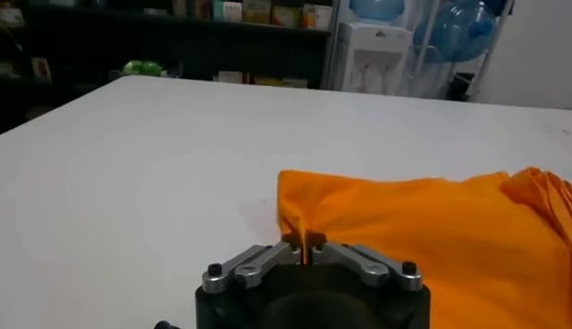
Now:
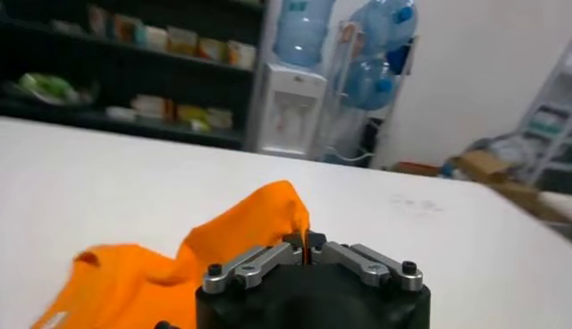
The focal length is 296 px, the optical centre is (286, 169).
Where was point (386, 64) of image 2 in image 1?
[482, 4]
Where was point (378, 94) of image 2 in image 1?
[473, 39]
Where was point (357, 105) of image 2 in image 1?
[446, 56]
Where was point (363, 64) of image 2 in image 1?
[453, 10]
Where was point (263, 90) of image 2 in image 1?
[340, 52]
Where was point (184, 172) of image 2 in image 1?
[308, 108]
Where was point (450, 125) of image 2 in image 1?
[558, 74]
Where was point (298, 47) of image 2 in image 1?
[378, 0]
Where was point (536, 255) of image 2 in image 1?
out of view
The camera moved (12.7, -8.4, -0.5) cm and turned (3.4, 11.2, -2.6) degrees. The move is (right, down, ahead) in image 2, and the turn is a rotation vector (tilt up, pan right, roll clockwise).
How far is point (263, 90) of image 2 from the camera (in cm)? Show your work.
Same point in image 1: (340, 52)
Lens distortion: small
With the camera's turn undone = (340, 52) rotated by (-3.4, -11.2, 2.6) degrees = (286, 75)
Disparity in x = 286 - 263 = 23 px
Pixels from centre = 286 - 286 = 0 px
Depth = (focal length * move right - pixels from centre * move ahead) / disparity = (296 * 12.7 - 0 * (-0.5)) / 23 = (3759.2 - 0) / 23 = 3759.2 / 23 = 163.4 cm
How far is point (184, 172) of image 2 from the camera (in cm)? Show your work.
Same point in image 1: (308, 108)
Lens distortion: small
With the camera's turn undone = (308, 108) rotated by (-3.4, -11.2, 2.6) degrees = (252, 126)
Disparity in x = 252 - 184 = 68 px
Pixels from centre = 252 - 286 = -34 px
Depth = (focal length * move right - pixels from centre * move ahead) / disparity = (296 * 12.7 - (-34) * (-0.5)) / 68 = (3759.2 - 17) / 68 = 3742.2 / 68 = 55.0 cm
